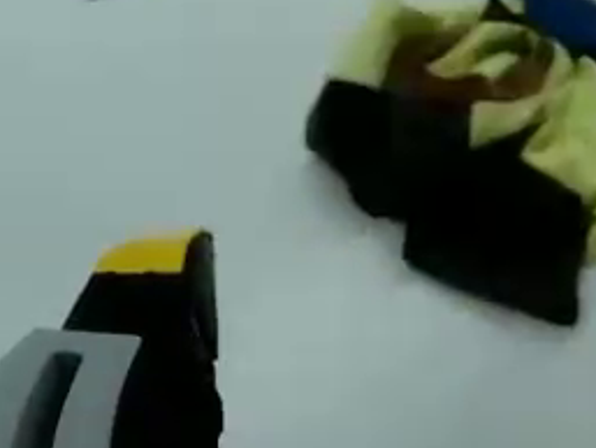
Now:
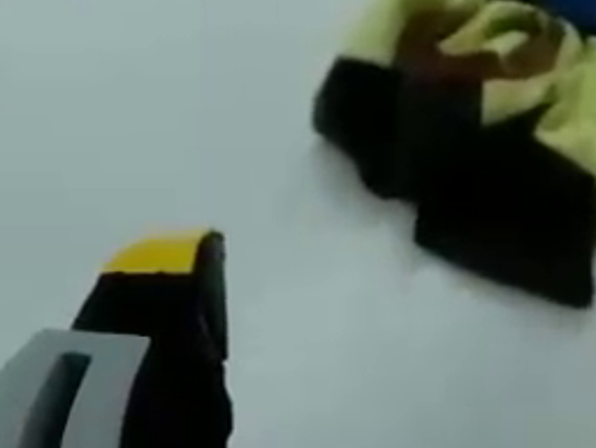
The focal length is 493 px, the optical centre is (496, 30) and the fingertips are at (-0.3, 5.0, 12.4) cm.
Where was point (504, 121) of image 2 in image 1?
[492, 143]
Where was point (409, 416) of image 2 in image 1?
[396, 425]
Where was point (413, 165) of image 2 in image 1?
[402, 184]
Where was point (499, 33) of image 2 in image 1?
[489, 55]
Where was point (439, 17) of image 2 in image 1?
[430, 39]
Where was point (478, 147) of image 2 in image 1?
[466, 167]
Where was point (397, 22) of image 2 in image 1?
[389, 42]
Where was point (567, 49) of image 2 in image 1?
[556, 70]
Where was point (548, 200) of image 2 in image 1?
[534, 220]
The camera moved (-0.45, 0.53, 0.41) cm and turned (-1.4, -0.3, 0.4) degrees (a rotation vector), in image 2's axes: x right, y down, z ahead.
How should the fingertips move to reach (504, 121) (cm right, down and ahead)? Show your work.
Match in image 1: (492, 143)
Lens distortion: small
Without the rotation = (492, 143) rotated by (1.4, 0.3, -0.4) degrees = (495, 130)
Disparity in x = 495 − 504 = -9 px, too small to triangulate
Depth by eye ≈ 24.7 cm
Right of the camera = (x − centre x) × depth / focal length = (504 − 496) × 24.7 / 493 = 0.4 cm
Down from the camera = (y − centre y) × depth / focal length = (121 − 30) × 24.7 / 493 = 4.6 cm
From the fingertips = (right, down, depth) − fingertips = (0.4, 4.6, 24.7) − (-0.3, 5.0, 12.4) = (0.7, -0.4, 12.3) cm
Between the fingers? no
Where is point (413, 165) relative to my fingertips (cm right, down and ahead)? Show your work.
Match in image 1: (402, 184)
Lens distortion: small
Without the rotation = (402, 184) rotated by (1.4, 0.3, -0.4) degrees = (406, 171)
Disparity in x = 406 − 413 = -7 px, too small to triangulate
Depth by eye ≈ 24.0 cm
Right of the camera ≈ -4.2 cm
Down from the camera ≈ 6.8 cm
From the fingertips = (right, down, depth) − fingertips = (-4.2, 6.8, 24.0) − (-0.3, 5.0, 12.4) = (-3.9, 1.8, 11.6) cm
Between the fingers? no
